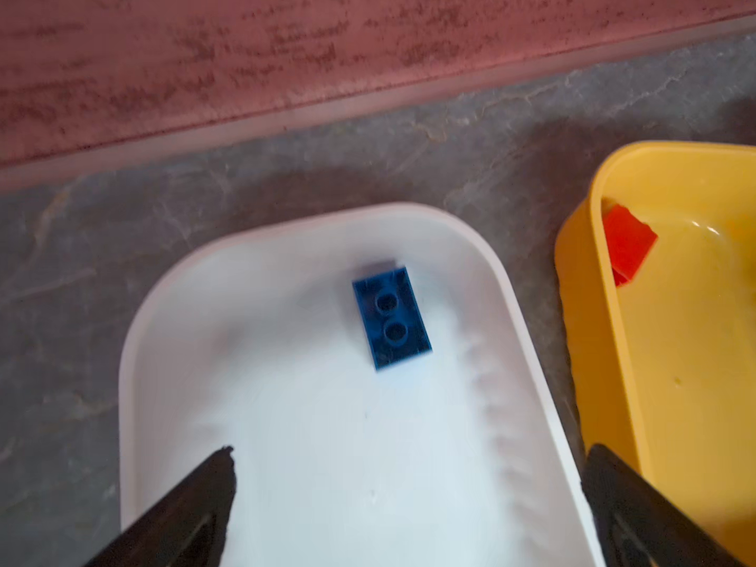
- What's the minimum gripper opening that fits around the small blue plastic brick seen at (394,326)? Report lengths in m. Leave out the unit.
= 0.031
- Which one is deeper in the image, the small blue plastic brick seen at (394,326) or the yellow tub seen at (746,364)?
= yellow tub
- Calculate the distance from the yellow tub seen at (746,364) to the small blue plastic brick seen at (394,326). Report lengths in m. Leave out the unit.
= 0.235
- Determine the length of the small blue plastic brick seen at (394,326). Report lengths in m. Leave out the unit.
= 0.046
